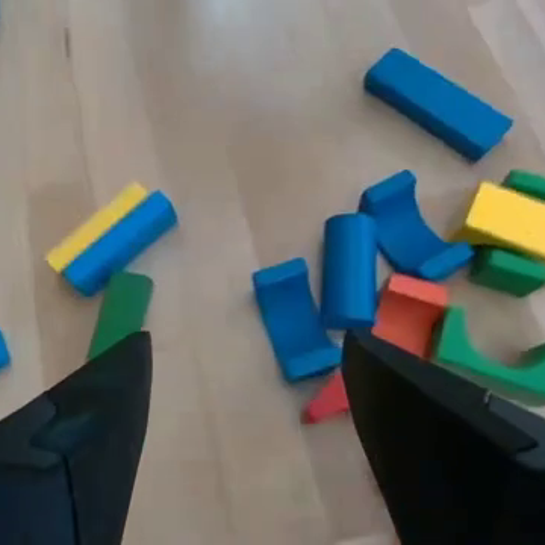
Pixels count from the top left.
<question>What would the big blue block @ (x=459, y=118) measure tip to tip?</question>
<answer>about 9 cm</answer>
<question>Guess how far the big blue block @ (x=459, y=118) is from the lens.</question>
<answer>about 30 cm</answer>
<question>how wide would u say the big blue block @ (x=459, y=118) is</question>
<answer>about 3 cm</answer>
